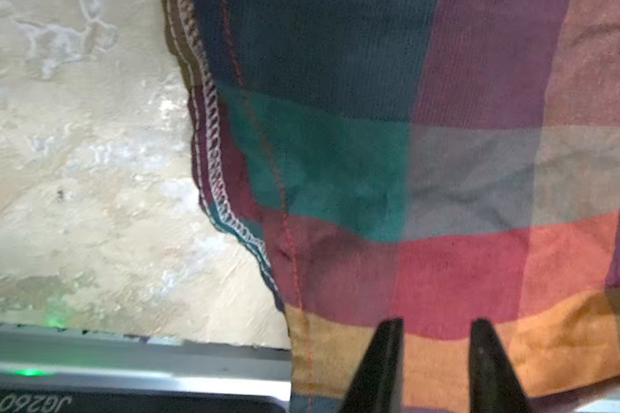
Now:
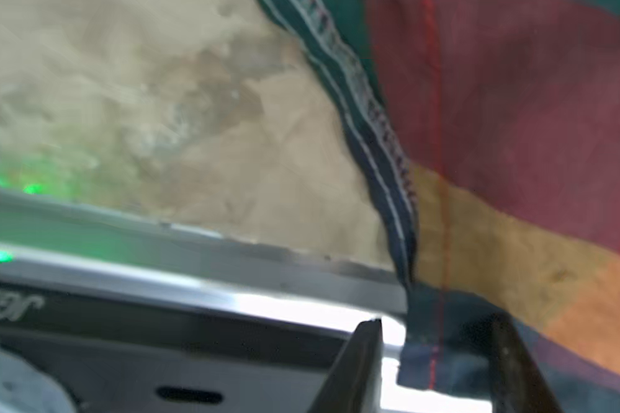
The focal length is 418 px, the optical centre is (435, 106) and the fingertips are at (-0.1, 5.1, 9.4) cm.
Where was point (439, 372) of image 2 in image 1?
out of view
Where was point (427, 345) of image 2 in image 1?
[304, 401]
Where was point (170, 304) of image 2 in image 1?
[147, 391]
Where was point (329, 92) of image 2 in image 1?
[251, 253]
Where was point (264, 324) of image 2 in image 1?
[209, 397]
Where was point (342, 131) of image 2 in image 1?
[259, 271]
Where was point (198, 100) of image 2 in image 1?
[180, 267]
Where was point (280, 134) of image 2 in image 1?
[223, 278]
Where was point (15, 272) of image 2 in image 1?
[53, 382]
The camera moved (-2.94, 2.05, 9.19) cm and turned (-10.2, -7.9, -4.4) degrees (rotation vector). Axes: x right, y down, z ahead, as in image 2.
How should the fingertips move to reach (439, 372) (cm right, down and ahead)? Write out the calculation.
Match in image 1: out of view, so can't triangulate
Depth: about 10.7 cm
Right of the camera: about 0.1 cm
Down from the camera: about 6.4 cm
From the fingertips = (right, down, depth) - fingertips = (0.1, 6.4, 10.7) - (-0.1, 5.1, 9.4) = (0.2, 1.3, 1.3) cm
Between the fingers? maybe
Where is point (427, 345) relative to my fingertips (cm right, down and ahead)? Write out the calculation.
Match in image 1: (304, 401)
Lens distortion: small, but non-square pixels can throw off triangulation
Depth: about 10.3 cm
Right of the camera: about -0.2 cm
Down from the camera: about 5.5 cm
From the fingertips = (right, down, depth) - fingertips = (-0.2, 5.5, 10.3) - (-0.1, 5.1, 9.4) = (-0.1, 0.4, 0.9) cm
Between the fingers? maybe
